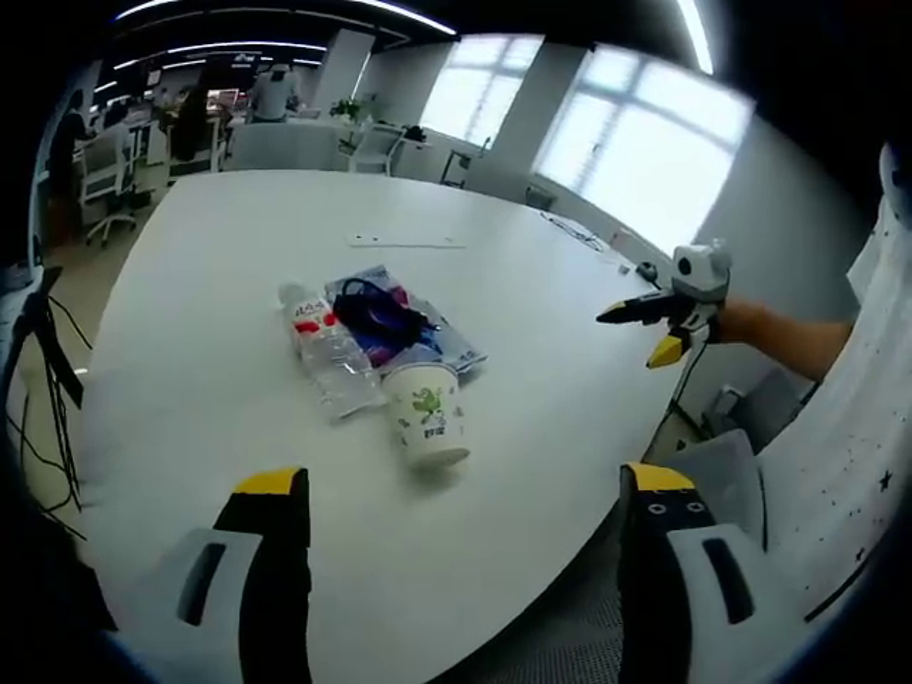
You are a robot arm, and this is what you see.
So how far is the paper cup located at [428, 413] from the white table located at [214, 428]? Use centimeters. Return JSON. Answer: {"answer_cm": 19.9}
Length of the paper cup (longest side)? Use centimeters. Return JSON. Answer: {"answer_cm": 9.1}
How wide do my fingers need to spread to hold the paper cup? Use centimeters. Return JSON. Answer: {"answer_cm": 5.8}
